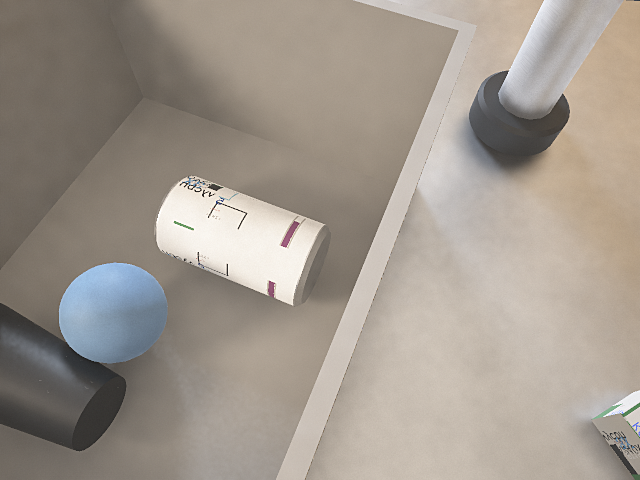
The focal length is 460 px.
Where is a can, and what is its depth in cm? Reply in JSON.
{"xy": [242, 239], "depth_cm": 32.1}
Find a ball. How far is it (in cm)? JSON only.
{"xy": [113, 313], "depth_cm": 27.7}
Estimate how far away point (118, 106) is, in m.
0.436
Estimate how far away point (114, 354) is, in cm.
28.5
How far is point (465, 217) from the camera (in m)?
0.413
